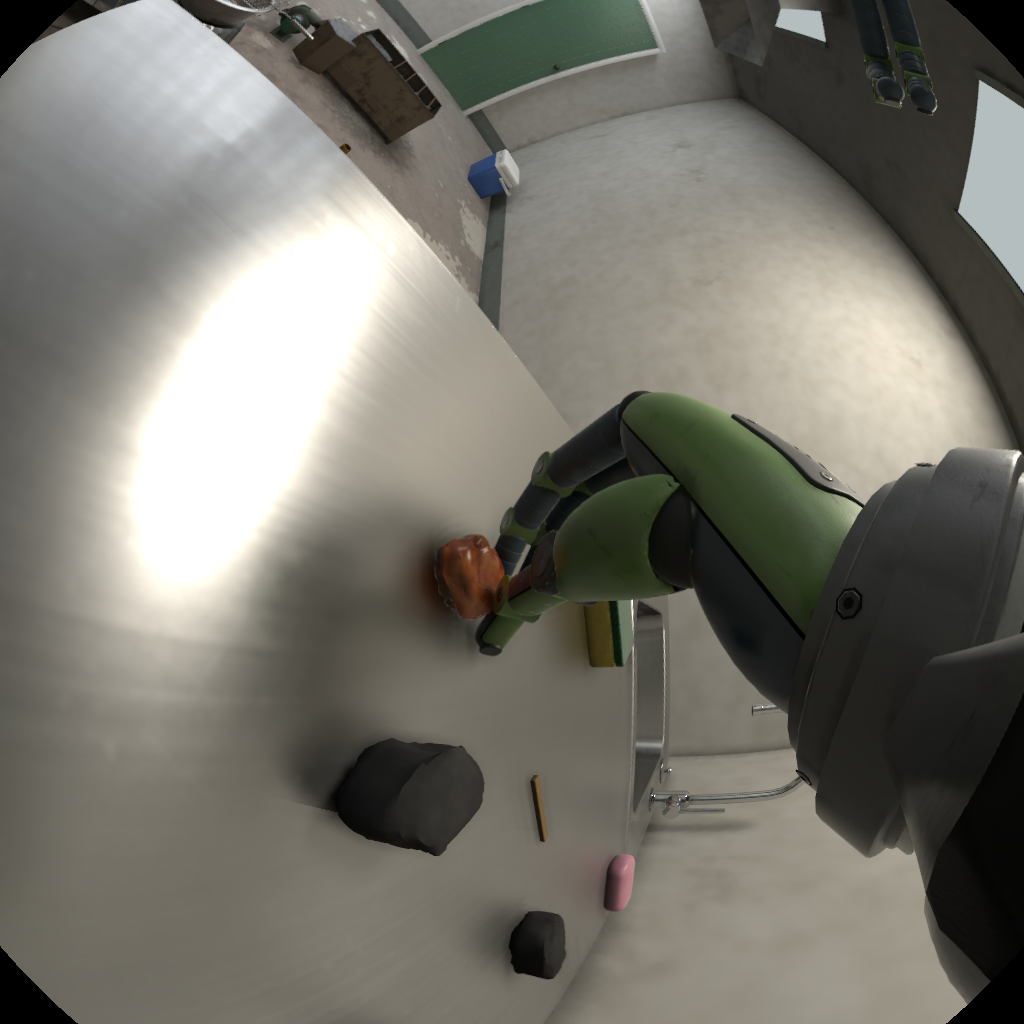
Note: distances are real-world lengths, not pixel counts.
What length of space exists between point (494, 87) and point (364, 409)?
445.1cm

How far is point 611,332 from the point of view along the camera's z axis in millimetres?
1802

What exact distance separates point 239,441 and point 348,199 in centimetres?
12.6

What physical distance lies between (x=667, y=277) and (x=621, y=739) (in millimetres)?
2103

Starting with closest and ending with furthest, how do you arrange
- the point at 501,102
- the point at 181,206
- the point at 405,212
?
the point at 181,206 → the point at 405,212 → the point at 501,102

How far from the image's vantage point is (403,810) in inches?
3.53

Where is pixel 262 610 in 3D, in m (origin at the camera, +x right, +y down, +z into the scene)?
(-0.067, 0.027, 0.093)

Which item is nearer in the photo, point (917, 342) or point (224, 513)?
point (224, 513)

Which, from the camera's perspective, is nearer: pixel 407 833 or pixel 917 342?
pixel 407 833

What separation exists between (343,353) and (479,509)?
0.105 meters

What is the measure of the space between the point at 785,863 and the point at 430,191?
3.138 meters

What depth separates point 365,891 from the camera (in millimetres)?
92

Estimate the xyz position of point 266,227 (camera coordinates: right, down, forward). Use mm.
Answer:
(-84, -97, 96)

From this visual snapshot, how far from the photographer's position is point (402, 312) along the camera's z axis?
16.5 cm

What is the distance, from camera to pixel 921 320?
1.044m

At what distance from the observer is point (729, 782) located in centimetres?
82.3

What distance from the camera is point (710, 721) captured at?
114.2cm

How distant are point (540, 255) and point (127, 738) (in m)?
2.773

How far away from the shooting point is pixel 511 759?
0.653ft

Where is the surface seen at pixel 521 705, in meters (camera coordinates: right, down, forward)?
(0.006, 0.114, 0.219)

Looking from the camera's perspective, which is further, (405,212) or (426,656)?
(405,212)

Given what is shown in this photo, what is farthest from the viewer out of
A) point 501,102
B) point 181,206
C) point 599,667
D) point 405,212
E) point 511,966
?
point 501,102

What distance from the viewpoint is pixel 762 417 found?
4.460ft
